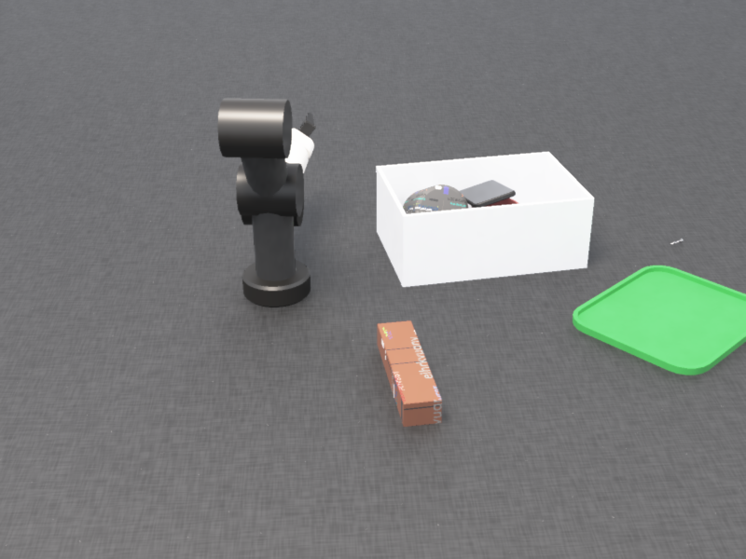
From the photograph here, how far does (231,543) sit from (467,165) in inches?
33.17

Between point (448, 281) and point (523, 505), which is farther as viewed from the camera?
point (448, 281)

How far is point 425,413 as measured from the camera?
122.0 cm

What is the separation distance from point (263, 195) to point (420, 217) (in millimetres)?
240

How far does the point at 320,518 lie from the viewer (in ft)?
3.555

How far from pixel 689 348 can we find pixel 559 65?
1.351m

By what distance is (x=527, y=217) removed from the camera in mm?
1523

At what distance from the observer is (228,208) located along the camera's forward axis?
1800 millimetres

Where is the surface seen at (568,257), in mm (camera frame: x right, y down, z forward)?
(308, -35, 1572)

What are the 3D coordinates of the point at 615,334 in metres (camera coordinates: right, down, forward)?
(0.342, 0.077, 1.406)

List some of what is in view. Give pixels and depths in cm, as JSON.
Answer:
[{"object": "phone", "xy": [487, 194], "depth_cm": 157.2}]

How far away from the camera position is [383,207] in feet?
5.333

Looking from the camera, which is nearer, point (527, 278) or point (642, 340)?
point (642, 340)

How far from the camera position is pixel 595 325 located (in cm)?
142.6

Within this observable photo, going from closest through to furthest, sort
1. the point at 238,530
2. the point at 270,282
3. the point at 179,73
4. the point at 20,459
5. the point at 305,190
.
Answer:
1. the point at 238,530
2. the point at 20,459
3. the point at 270,282
4. the point at 305,190
5. the point at 179,73

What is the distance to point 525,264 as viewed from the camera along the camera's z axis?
1.562m

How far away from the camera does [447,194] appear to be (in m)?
1.557

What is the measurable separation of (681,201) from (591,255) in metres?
0.293
